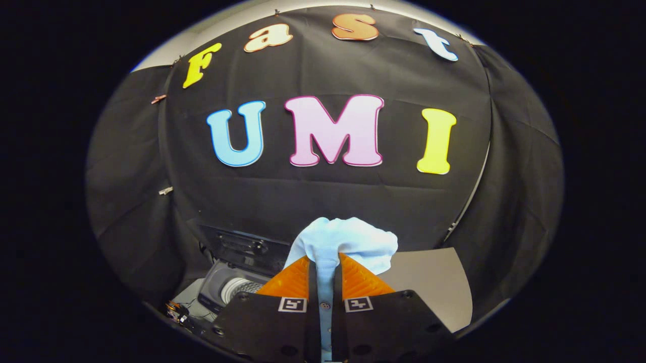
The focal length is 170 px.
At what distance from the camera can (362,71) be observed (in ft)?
1.41

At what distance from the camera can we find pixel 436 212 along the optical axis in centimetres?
64.7

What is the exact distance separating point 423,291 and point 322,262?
260 mm

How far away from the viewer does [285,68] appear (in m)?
0.46

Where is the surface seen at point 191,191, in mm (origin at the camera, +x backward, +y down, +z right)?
(-782, 25, -853)

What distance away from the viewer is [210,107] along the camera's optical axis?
55.0 cm

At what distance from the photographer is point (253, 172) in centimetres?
67.8

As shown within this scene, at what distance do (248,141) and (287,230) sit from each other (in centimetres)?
52.0

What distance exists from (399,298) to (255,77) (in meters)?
0.79

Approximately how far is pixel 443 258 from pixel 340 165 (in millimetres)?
495

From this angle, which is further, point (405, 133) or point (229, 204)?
point (229, 204)

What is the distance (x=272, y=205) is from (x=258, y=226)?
0.19 metres

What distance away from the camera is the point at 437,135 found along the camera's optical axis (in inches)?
19.39

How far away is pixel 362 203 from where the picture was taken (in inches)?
26.61

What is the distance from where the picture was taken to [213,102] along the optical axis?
53.7cm

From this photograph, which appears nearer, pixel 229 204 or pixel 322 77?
pixel 322 77

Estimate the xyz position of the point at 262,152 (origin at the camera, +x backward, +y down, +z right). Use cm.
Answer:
(-63.4, -17.3, -26.7)

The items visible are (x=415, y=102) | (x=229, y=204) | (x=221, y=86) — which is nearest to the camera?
(x=415, y=102)

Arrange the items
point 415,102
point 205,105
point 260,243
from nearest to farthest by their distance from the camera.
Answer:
point 260,243, point 415,102, point 205,105

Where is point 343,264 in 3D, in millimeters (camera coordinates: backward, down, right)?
(-115, 68, 13)

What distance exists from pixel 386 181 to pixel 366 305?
60.3 cm

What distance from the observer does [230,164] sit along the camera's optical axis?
0.67 metres

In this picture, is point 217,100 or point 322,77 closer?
point 322,77
